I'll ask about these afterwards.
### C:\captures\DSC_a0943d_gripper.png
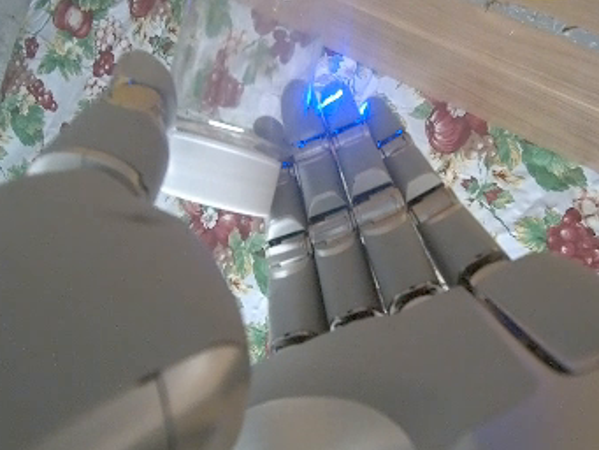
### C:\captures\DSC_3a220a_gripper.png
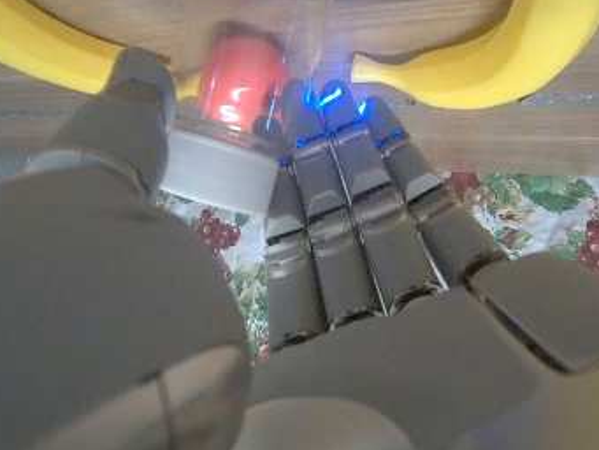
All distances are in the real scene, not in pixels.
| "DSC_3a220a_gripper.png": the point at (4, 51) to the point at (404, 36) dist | 21.8 centimetres |
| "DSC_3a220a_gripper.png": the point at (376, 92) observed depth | 28.9 centimetres |
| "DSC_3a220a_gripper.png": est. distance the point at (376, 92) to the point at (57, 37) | 20.3 centimetres |
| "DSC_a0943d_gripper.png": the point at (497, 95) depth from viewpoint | 42.0 centimetres |
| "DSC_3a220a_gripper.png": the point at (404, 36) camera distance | 21.4 centimetres |
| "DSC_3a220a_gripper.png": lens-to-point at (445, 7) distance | 18.3 centimetres |
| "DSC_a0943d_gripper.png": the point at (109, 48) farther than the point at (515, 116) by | 31.1 centimetres |
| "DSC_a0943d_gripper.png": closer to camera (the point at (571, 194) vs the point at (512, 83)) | the point at (512, 83) |
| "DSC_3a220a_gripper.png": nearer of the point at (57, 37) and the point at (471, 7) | the point at (471, 7) |
